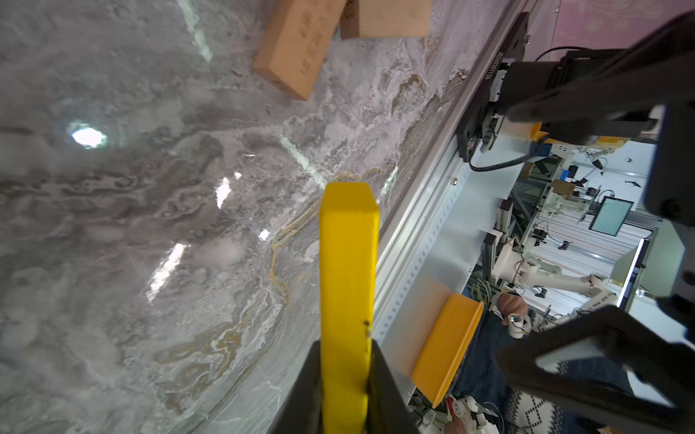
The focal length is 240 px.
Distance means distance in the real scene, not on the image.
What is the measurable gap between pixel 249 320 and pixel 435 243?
0.31 metres

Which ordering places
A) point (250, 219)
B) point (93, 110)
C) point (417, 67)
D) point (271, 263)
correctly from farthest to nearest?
point (417, 67) > point (271, 263) > point (250, 219) > point (93, 110)

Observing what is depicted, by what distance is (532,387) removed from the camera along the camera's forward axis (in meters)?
0.09

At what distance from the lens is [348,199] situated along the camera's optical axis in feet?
0.21

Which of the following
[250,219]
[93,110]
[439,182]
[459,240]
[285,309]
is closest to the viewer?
[93,110]

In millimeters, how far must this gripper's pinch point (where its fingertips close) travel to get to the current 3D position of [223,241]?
80

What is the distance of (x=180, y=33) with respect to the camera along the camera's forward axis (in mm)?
89

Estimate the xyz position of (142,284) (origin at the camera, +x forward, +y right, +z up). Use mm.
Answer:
(106, -89, -29)

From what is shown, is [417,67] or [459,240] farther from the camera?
[459,240]

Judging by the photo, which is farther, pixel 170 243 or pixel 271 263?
pixel 271 263

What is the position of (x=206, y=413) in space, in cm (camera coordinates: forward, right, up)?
(15.7, -9.0, -12.2)

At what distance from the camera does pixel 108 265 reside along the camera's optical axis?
9.6 centimetres

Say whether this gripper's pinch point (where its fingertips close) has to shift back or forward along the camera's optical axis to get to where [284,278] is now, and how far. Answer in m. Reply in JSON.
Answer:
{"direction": "forward", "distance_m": 0.075}

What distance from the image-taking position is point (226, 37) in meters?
0.10

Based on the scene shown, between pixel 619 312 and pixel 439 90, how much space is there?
0.21 m

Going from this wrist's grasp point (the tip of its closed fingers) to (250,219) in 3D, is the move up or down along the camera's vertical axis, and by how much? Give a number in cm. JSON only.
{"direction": "up", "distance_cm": 4.7}

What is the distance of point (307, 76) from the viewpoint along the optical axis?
116 millimetres

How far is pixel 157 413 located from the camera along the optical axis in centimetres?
13.2

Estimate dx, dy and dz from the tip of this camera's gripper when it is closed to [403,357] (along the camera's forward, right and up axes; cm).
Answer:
(37.8, 11.4, -21.2)

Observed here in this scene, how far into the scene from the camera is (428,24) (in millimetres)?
170

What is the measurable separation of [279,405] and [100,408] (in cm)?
14.1

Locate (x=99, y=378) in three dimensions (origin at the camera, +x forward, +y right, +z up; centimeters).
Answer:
(10.6, -10.7, -6.8)

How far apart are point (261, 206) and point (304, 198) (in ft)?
0.10

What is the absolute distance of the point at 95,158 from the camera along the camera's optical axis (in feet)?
0.27

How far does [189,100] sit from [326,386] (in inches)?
4.34

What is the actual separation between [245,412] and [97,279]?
0.15 m

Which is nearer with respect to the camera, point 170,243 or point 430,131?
point 170,243
